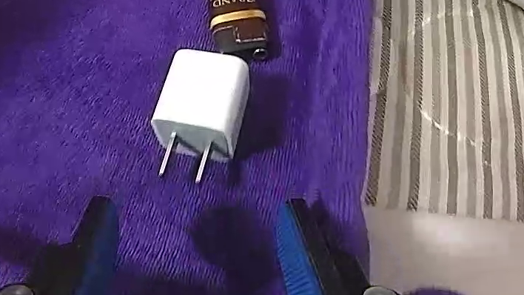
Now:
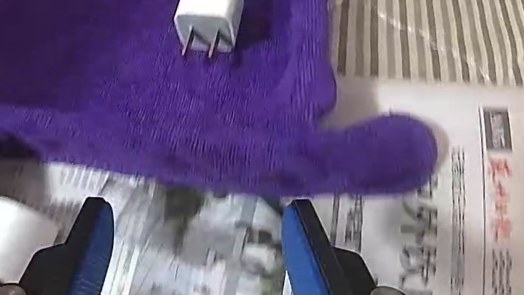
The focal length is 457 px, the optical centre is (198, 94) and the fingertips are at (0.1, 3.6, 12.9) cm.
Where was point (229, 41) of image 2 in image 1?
[225, 154]
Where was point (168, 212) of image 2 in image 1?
out of view
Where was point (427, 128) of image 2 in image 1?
out of view
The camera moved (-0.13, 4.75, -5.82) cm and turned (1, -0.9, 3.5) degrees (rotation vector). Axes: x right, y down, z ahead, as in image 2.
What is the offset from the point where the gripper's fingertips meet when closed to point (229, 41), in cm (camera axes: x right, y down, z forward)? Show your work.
In image 1: (225, 154)
Lens distortion: small
Corrected for the turn = (225, 154) rotated by (-1, 0.9, -3.5) degrees = (236, 160)
Disparity in y = 160 - 41 = 119 px
Pixels from centre = 160 - 94 = 66 px
Depth = (focal length * move down - pixels from centre * move ahead) / disparity = (457 * 4.75 - 66 * (-5.82)) / 119 = (2170.75 - (-384.12)) / 119 = 2554.87 / 119 = 21.5 cm
Right of the camera = (x - centre x) * depth / focal length = (229 - 198) * 21.5 / 457 = 1.5 cm
Down from the camera = (y - centre y) * depth / focal length = (41 - 94) * 21.5 / 457 = -2.5 cm
From the fingertips = (right, down, depth) - fingertips = (1.5, -2.5, 21.5) - (0.1, 3.6, 12.9) = (1.4, -6.1, 8.6) cm
Would the fingertips close on that exact spot? no
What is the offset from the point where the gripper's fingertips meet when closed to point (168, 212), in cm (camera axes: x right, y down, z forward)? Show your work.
In image 1: out of view, so can't triangulate
Depth ~ 18.8 cm
Right of the camera ~ -1.3 cm
Down from the camera ~ 5.0 cm
From the fingertips = (right, down, depth) - fingertips = (-1.3, 5.0, 18.8) - (0.1, 3.6, 12.9) = (-1.4, 1.4, 5.9) cm
Would the fingertips close on that exact spot? no
